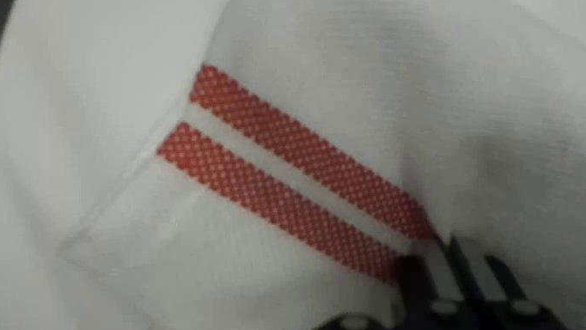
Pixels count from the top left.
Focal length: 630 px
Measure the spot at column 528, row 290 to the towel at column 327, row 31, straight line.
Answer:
Approx. 0.086 m.
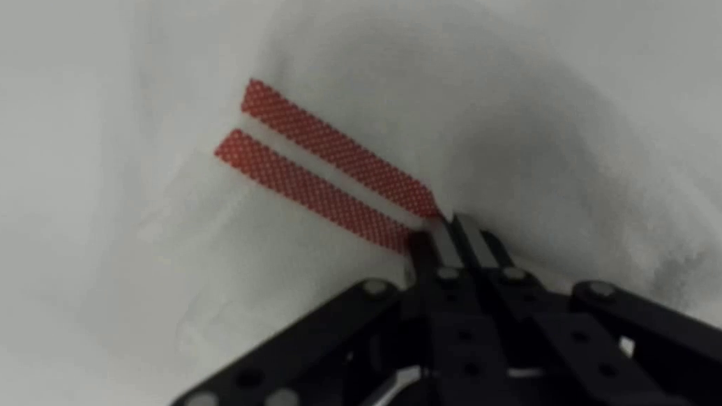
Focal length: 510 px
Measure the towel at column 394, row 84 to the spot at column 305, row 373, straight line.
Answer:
Approx. 0.095 m.
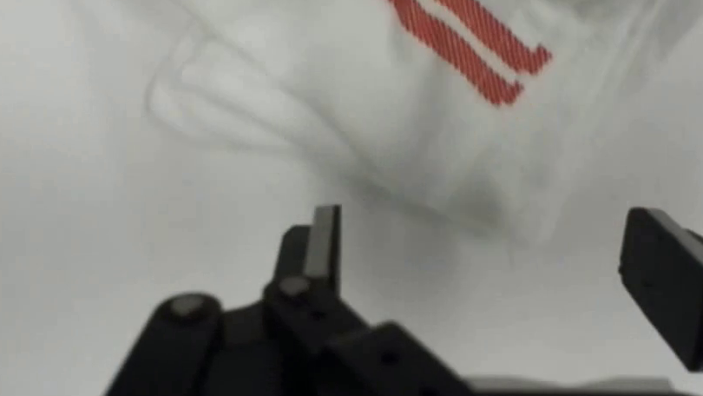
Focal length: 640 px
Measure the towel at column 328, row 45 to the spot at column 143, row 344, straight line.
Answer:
Approx. 0.165 m.
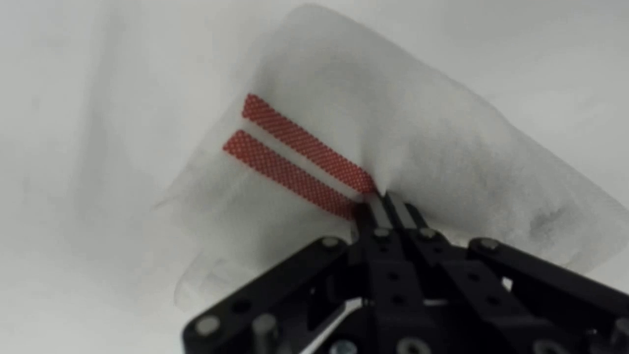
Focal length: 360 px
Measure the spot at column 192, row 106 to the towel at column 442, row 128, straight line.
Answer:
Approx. 0.118 m.
